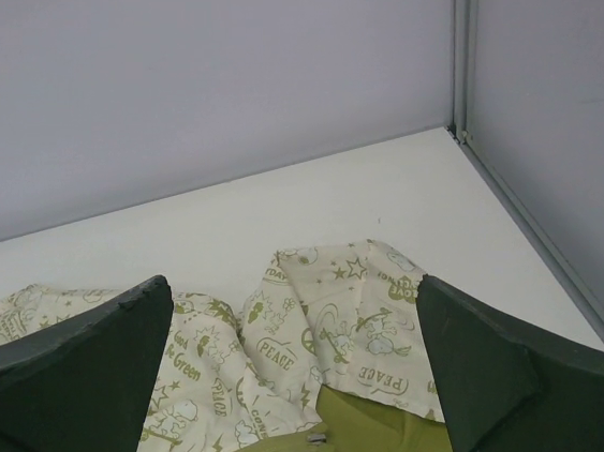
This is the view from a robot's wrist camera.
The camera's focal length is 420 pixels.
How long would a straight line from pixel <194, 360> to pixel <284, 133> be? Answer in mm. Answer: 456mm
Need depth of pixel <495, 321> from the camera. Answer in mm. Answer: 98mm
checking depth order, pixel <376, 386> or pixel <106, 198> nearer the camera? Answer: pixel <376, 386>
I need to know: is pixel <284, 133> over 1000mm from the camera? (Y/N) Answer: N
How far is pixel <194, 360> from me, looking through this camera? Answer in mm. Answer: 432mm
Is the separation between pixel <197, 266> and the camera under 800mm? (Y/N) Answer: Y
